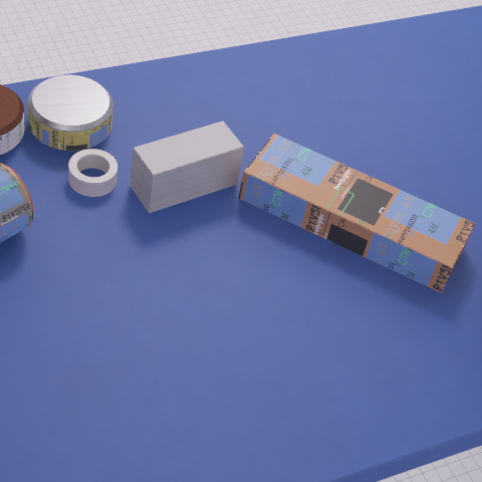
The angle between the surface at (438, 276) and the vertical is 0°.
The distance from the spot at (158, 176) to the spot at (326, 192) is 164 mm.
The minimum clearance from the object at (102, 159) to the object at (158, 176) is 13 mm.
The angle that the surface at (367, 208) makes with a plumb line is 90°.
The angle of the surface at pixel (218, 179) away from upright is 0°.
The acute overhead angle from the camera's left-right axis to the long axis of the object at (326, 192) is 27°.
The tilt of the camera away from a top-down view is 43°.
